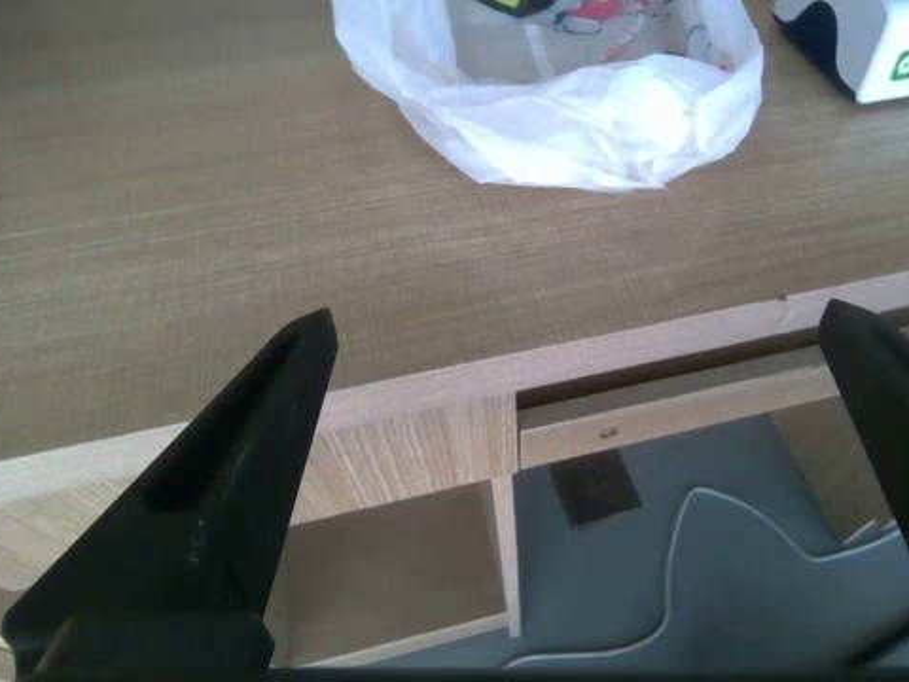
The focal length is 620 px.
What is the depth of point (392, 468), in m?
0.346
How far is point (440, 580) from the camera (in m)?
0.767
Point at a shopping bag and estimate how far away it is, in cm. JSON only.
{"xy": [563, 86], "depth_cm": 26.1}
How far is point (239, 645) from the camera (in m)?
0.064
